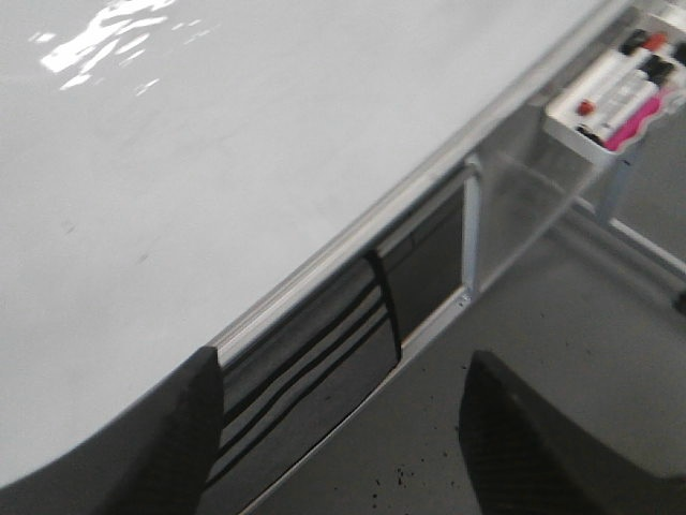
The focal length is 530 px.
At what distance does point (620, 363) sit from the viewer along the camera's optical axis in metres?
1.07

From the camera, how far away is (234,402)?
445 mm

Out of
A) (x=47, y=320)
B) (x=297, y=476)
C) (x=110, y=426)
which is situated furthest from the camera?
(x=297, y=476)

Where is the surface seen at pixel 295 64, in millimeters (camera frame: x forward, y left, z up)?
(313, 29, 101)

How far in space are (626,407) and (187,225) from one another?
40.18 inches

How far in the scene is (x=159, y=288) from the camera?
0.992 ft

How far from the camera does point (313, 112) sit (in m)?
0.33

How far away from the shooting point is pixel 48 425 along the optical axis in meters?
0.29

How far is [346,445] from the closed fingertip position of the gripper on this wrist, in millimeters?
1026

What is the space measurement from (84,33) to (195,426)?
0.23m

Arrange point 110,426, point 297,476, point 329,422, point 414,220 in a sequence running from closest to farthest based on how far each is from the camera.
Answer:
point 110,426, point 414,220, point 329,422, point 297,476

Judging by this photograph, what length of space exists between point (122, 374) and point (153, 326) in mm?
32

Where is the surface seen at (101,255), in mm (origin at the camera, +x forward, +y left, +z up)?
(282, 129, -11)

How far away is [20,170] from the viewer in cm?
25.4

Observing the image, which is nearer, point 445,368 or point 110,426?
point 110,426

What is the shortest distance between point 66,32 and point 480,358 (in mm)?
249

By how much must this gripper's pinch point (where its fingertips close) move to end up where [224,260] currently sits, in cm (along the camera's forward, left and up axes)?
(20.2, 7.1, 1.8)

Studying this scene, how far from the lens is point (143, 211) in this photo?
0.29m

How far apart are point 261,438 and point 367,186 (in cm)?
29.3

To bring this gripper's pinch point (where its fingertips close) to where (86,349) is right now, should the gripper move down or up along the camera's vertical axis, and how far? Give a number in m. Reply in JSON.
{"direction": "down", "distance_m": 0.029}

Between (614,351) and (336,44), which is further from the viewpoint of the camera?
(614,351)

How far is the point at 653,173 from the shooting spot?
128.0cm

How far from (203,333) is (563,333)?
982mm

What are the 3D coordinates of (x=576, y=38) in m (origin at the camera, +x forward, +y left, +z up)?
(0.415, -0.181, 0.154)

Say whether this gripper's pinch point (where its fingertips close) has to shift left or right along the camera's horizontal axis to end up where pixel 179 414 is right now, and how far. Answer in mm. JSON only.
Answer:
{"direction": "left", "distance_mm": 26}

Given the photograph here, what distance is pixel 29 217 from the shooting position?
0.26 metres

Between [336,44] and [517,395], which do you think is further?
[336,44]
